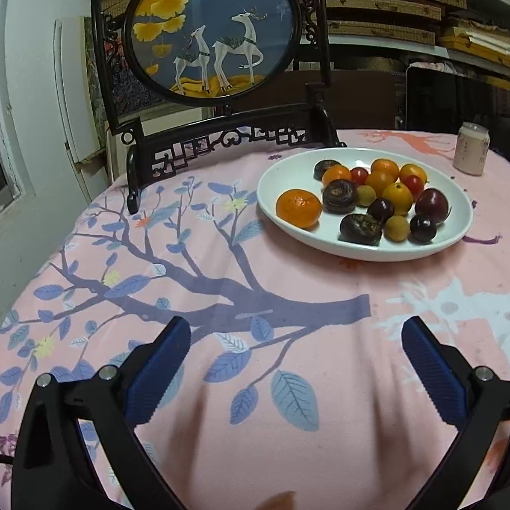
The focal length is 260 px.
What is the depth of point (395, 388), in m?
0.143
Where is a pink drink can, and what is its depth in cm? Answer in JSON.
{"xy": [471, 148], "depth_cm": 37.0}
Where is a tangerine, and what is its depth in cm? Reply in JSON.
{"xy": [298, 208], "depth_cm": 25.2}
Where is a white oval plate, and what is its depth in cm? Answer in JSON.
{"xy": [295, 173], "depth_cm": 35.7}
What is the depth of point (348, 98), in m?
1.026
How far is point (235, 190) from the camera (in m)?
0.365
